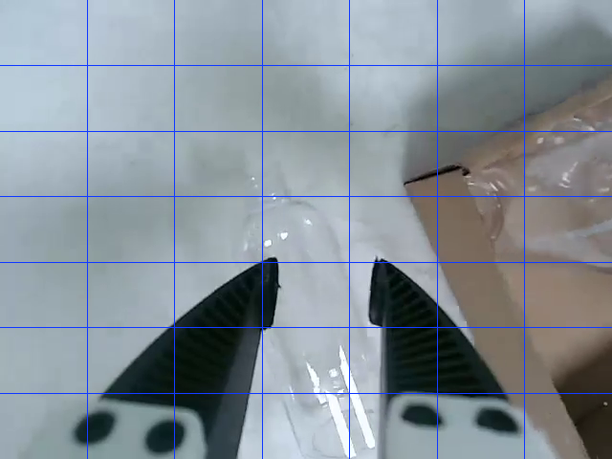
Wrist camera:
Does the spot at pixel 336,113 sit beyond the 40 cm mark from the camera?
No.
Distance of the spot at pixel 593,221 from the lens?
21.6 cm.
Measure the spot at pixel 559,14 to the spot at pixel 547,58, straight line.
2.8 cm.
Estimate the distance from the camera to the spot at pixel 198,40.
20.3 cm.
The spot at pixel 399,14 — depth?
22.0 cm.
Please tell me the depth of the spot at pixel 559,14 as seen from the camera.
23.4 cm.
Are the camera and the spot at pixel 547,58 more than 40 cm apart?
No.
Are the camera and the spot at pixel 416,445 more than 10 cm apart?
No.
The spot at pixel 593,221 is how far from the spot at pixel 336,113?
13.9 cm.
